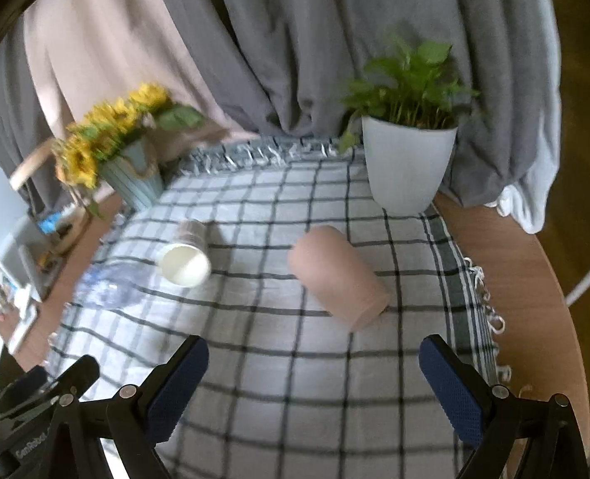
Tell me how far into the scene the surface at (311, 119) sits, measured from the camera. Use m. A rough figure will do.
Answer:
approx. 0.48 metres
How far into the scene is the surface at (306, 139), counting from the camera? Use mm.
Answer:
approx. 515 millimetres
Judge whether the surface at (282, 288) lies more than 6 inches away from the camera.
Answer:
yes
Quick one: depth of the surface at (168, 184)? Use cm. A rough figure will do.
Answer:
approx. 58 centimetres
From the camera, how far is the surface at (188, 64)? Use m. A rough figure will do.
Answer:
approx. 0.45 metres
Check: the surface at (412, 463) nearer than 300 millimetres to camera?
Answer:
yes
